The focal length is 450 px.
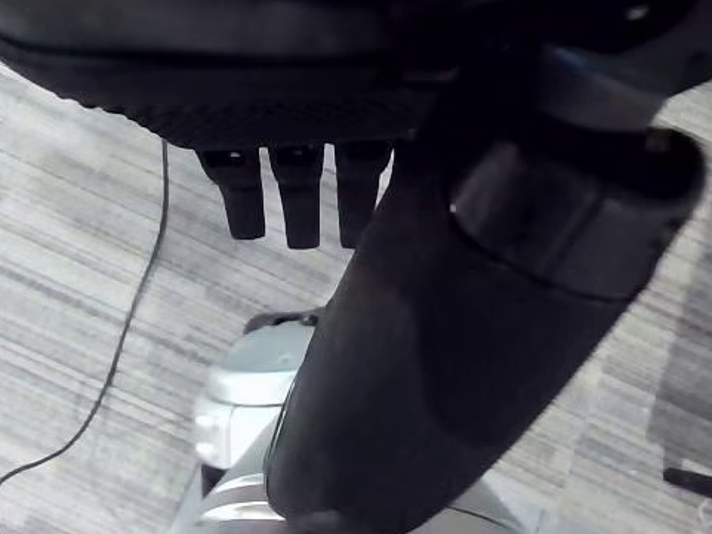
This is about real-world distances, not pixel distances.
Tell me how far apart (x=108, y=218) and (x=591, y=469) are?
30.91 inches

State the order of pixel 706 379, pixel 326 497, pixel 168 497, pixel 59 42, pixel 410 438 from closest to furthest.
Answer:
pixel 59 42 < pixel 410 438 < pixel 326 497 < pixel 168 497 < pixel 706 379

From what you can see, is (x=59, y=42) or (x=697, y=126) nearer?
(x=59, y=42)

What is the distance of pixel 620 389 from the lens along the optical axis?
2.244ft

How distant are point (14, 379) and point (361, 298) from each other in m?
0.715

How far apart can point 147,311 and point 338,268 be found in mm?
279

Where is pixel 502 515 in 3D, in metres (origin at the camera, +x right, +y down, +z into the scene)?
(0.050, 0.086, 0.157)

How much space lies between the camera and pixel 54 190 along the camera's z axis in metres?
0.637

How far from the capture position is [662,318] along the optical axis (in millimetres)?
713

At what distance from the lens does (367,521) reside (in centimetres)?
9.1

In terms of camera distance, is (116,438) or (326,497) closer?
(326,497)

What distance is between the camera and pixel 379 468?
7.9cm

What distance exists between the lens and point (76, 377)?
59.8 centimetres

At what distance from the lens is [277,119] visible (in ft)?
0.234

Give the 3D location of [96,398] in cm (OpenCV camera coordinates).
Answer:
(-35.3, 18.0, 59.7)

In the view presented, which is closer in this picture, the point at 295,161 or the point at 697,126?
the point at 295,161

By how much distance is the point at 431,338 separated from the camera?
60mm

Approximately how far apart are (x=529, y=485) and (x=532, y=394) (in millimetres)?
681

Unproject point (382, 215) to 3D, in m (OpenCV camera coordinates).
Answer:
(0.004, -0.007, 0.064)

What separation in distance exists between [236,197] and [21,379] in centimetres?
62.8

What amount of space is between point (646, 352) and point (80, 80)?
0.814m

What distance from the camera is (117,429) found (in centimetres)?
59.3

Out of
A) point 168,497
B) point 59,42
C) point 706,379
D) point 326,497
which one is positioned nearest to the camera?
point 59,42
